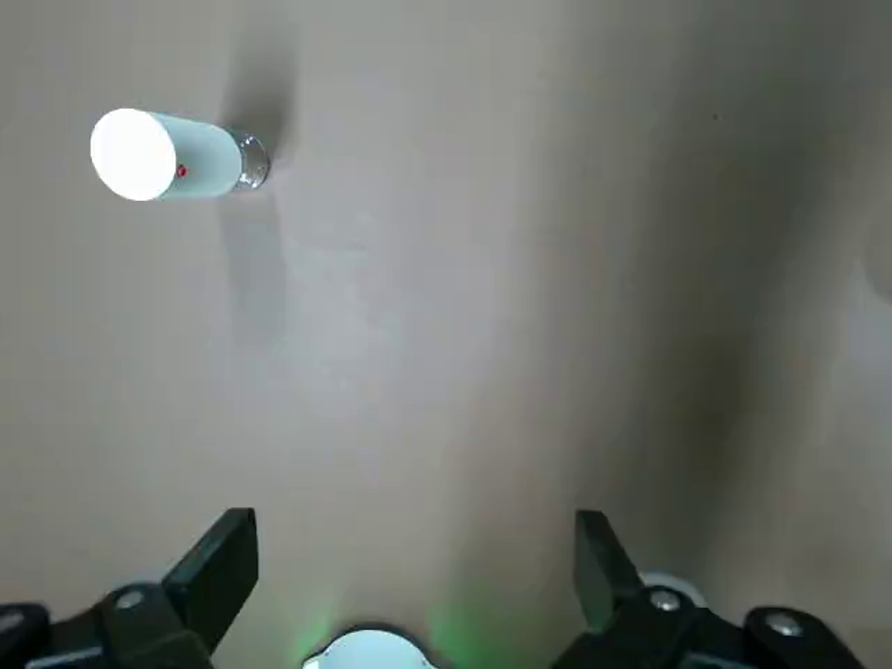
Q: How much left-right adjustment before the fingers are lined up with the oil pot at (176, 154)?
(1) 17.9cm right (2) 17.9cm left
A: 2
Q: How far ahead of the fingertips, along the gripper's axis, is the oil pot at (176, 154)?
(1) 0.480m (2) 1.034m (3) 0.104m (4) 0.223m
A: 4
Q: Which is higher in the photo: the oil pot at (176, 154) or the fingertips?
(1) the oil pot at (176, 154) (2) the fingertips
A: 1
